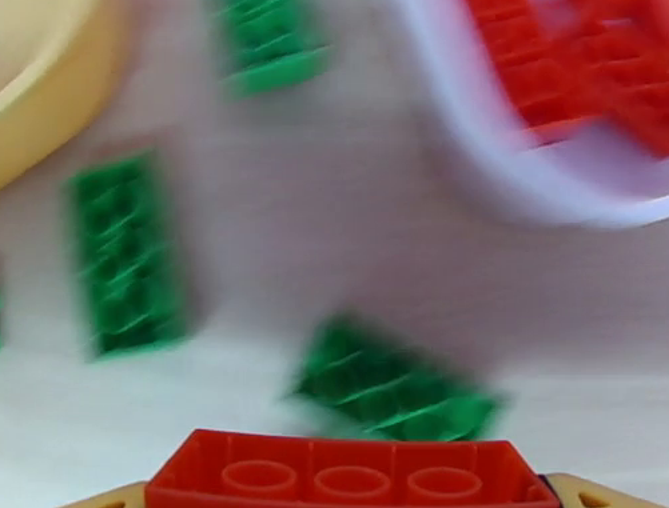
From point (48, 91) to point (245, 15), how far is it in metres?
0.07

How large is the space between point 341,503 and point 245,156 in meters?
0.15

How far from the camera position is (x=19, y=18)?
0.667ft

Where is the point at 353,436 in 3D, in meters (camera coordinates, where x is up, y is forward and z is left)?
(-0.056, 0.168, -0.006)

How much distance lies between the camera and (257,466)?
0.263 ft

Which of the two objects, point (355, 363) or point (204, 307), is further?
point (204, 307)

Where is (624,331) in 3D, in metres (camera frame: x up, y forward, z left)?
(-0.030, 0.193, -0.111)

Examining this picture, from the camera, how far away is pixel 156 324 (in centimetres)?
17.2

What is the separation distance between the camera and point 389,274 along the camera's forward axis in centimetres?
19.5

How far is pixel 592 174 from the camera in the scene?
0.20 metres

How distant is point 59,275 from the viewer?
0.631ft

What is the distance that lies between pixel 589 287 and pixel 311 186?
110mm

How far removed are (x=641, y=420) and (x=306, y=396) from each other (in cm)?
13.2

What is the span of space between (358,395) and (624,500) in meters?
0.10

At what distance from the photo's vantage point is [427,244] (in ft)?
0.65

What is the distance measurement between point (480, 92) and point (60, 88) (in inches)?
4.98

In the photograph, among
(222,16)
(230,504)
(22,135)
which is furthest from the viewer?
(222,16)

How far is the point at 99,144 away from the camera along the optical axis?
0.20 meters

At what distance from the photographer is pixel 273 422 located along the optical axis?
187 millimetres

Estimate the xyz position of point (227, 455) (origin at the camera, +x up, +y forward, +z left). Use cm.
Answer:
(-3.3, 8.8, 1.8)

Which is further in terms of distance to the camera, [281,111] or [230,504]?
[281,111]

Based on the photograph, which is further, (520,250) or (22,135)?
(520,250)

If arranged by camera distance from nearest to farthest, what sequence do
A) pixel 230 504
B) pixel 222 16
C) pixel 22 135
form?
pixel 230 504
pixel 22 135
pixel 222 16
